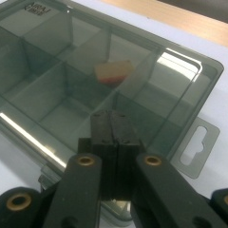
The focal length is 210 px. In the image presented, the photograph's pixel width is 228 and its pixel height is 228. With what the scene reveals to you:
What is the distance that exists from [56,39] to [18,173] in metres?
0.14

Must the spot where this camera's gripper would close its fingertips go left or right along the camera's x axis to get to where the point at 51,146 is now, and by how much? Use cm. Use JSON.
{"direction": "left", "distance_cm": 2.9}

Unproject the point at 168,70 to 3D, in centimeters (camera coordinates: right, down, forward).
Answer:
(4.2, -3.4, 16.7)

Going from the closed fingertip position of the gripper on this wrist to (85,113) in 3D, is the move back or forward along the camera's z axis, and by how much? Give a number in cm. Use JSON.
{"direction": "forward", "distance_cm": 6.6}

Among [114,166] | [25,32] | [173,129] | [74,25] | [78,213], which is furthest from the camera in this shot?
[74,25]

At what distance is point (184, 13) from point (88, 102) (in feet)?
0.83

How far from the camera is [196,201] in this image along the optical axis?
2.15 inches

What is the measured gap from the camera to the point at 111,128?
88mm

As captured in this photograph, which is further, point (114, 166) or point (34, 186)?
point (34, 186)

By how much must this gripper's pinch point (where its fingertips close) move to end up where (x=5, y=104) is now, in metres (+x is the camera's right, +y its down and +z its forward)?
(-0.065, -0.013, 0.012)

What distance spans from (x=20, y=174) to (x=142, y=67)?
122 millimetres

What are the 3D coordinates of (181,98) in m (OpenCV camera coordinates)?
(0.044, -0.010, 0.143)

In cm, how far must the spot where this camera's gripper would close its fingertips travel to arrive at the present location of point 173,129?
4.2

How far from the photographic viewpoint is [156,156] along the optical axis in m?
0.07

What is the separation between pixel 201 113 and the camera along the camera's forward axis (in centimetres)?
19.6

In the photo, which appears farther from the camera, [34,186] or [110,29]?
[110,29]

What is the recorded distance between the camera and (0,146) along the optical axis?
15.3 cm

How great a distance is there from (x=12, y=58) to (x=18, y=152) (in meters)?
0.08

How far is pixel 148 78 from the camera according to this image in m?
0.17

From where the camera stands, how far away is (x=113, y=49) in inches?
7.84

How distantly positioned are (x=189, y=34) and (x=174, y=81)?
135mm

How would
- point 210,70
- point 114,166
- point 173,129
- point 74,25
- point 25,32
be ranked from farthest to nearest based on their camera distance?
point 74,25
point 25,32
point 210,70
point 173,129
point 114,166

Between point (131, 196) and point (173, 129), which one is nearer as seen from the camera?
point (131, 196)

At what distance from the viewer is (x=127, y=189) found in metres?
0.08

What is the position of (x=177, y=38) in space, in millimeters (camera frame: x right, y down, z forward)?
(75, -91, 258)

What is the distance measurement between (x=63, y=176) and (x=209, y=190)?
13.1cm

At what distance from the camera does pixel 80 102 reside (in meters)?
0.18
